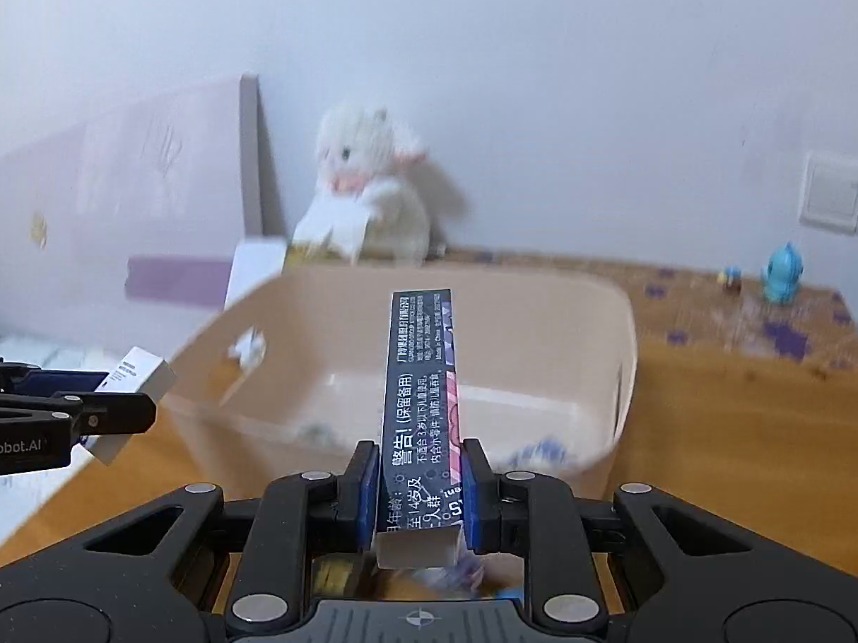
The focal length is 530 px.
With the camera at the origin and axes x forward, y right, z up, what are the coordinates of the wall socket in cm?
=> 46.1, 53.3, 16.3
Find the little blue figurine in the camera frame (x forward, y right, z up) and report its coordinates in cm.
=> 50.7, 42.2, 6.0
